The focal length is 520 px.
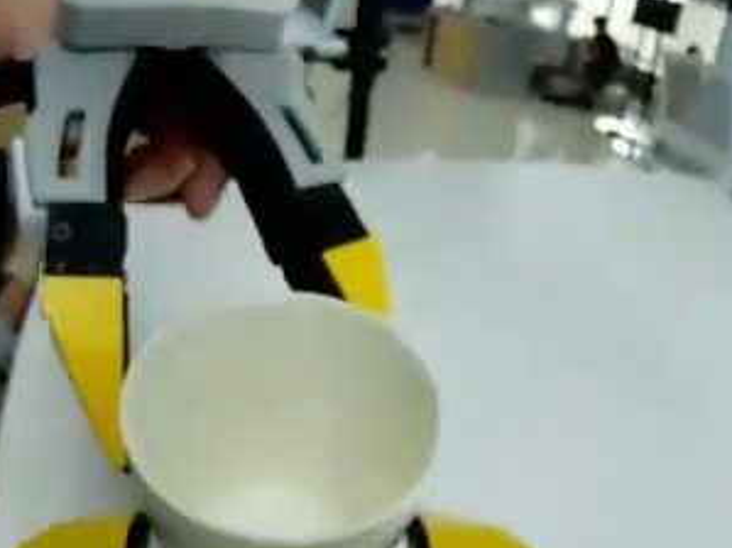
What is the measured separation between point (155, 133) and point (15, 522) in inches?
7.91

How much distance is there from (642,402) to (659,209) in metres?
0.501

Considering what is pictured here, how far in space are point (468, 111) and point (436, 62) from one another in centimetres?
116.6

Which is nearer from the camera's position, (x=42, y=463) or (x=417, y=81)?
(x=42, y=463)

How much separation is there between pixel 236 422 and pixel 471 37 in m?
5.071

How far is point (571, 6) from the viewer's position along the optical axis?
461.7cm

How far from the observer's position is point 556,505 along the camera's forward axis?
0.870 ft

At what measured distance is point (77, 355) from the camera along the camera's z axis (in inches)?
4.54

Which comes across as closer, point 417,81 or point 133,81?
point 133,81

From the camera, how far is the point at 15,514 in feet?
0.643

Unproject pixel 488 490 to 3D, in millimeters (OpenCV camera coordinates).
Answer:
(73, 119, 270)

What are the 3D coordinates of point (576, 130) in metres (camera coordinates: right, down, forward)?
(1.915, -1.260, 4.269)

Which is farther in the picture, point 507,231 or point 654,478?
point 507,231

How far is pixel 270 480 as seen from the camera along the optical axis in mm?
129

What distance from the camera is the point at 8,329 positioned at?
30.0cm

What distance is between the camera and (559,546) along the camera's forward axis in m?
0.241

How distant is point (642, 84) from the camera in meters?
4.461
